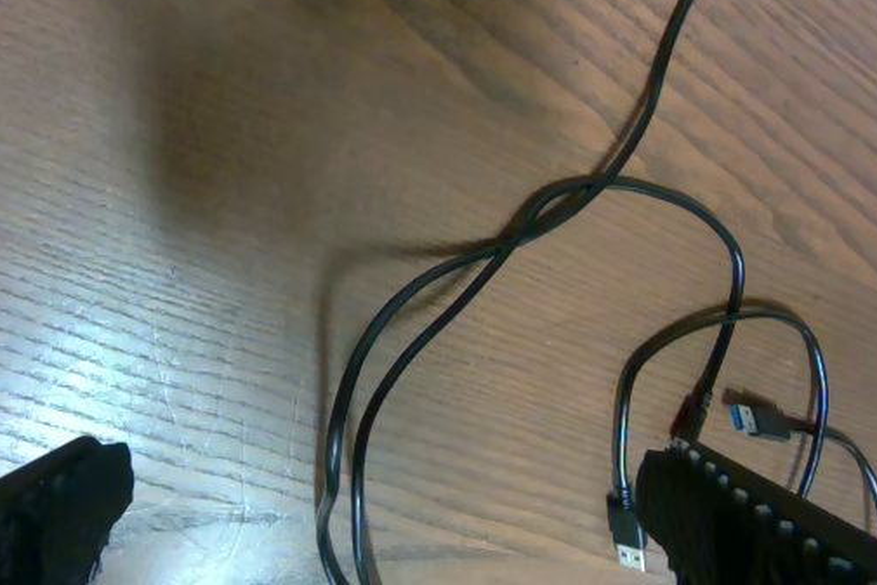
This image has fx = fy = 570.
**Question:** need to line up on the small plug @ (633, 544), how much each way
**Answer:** right by 0.118 m, down by 0.161 m

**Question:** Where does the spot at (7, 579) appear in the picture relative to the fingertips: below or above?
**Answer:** below

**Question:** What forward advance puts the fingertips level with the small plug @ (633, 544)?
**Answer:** 0.113 m

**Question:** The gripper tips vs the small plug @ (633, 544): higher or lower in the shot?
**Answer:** higher

